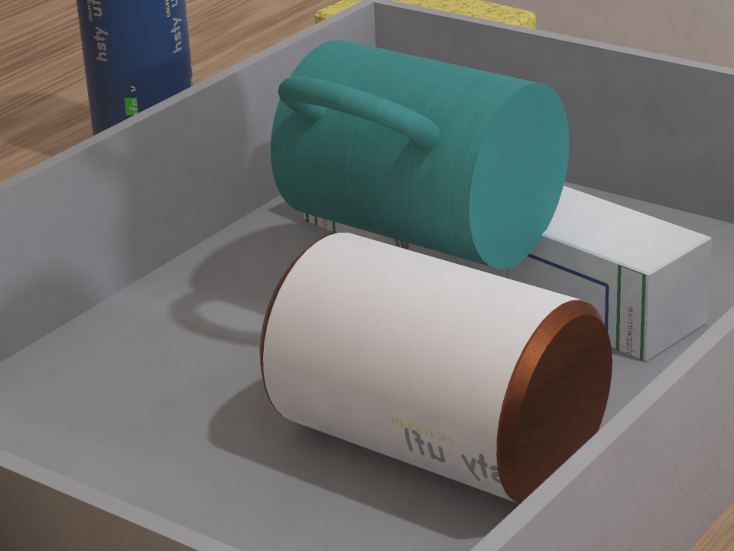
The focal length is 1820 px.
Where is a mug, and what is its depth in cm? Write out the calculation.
Location: (421, 151)
Endpoints: (274, 122), (563, 185)
Apparent span = sqrt((563 - 274)^2 + (185 - 122)^2) = 296 px
Real span: about 12.1 cm
Distance = focal length * real span / apparent span = 1820 * 12.1 / 296 = 74.4 cm
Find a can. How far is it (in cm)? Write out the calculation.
Location: (435, 363)
Endpoints: (267, 307), (602, 419)
Apparent span = sqrt((602 - 267)^2 + (419 - 307)^2) = 353 px
Real span: about 12.7 cm
Distance = focal length * real span / apparent span = 1820 * 12.7 / 353 = 65.5 cm
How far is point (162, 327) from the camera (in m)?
0.771
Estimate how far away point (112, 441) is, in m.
0.694
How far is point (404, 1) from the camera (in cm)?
101.4
